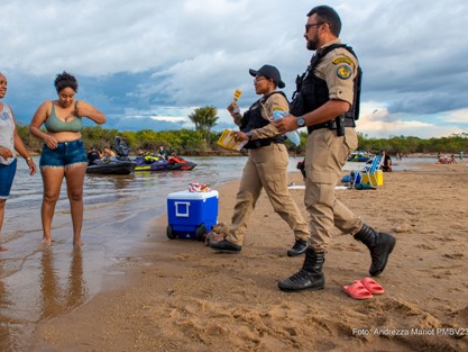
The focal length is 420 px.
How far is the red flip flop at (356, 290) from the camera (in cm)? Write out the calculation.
Edges: (343, 290), (369, 290)
True span ≈ 19.8 cm
Span in pixels = 369 − 343 = 26 px
Distance from the camera = focal length × true span ÷ span in pixels = 420 × 19.8 ÷ 26 = 319.8 cm
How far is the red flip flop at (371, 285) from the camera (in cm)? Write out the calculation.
Edges: (364, 277), (381, 294)
True span ≈ 17.9 cm
Span in pixels = √((381 − 364)² + (294 − 277)²) = 24 px
Distance from the camera = focal length × true span ÷ span in pixels = 420 × 17.9 ÷ 24 = 313.2 cm
